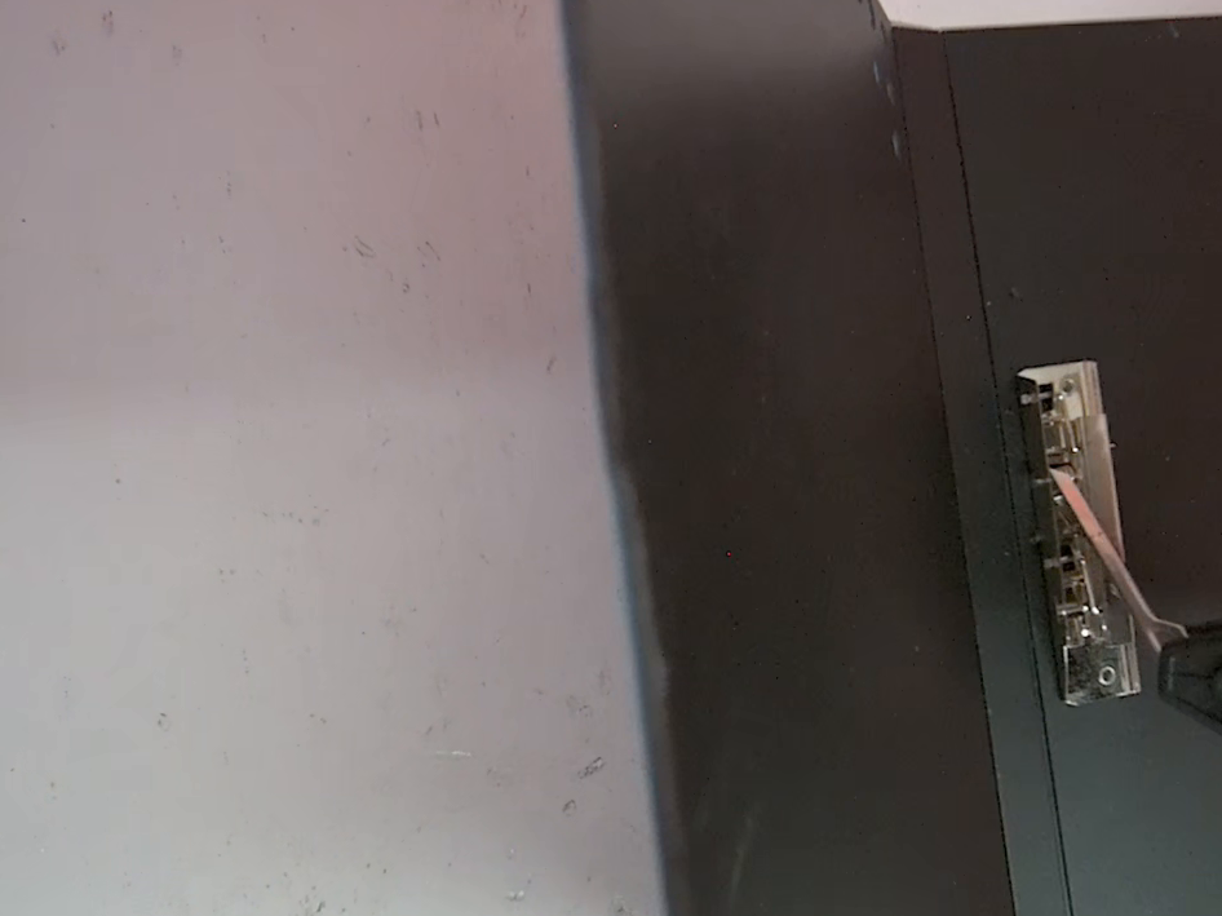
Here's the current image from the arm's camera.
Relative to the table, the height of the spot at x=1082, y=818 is 0 cm.
